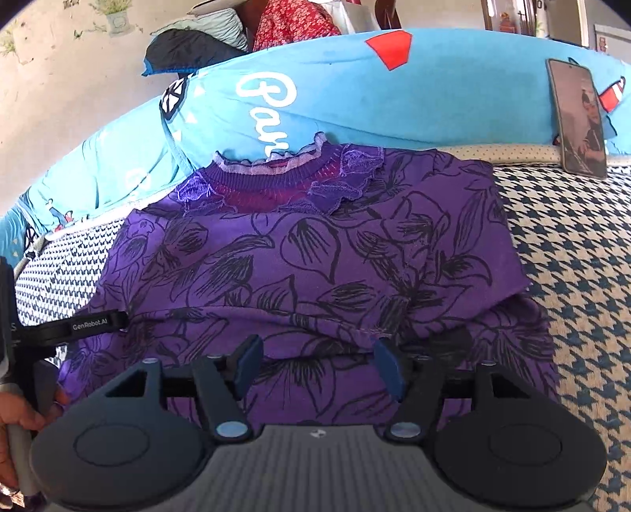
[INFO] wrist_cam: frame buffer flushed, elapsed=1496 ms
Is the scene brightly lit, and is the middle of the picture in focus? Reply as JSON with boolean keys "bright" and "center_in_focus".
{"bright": true, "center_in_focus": true}
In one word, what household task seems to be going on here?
Folding
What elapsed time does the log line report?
1496 ms
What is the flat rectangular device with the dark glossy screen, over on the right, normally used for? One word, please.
Calling
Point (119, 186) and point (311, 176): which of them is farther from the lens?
point (119, 186)
